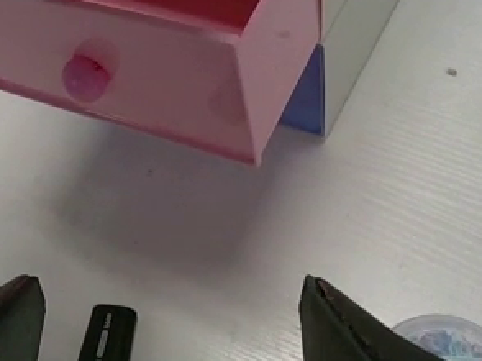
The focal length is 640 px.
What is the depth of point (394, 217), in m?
0.339
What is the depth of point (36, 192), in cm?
39.0
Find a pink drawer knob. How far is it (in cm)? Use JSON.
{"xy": [86, 79], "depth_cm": 26.1}
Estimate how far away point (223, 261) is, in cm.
34.5
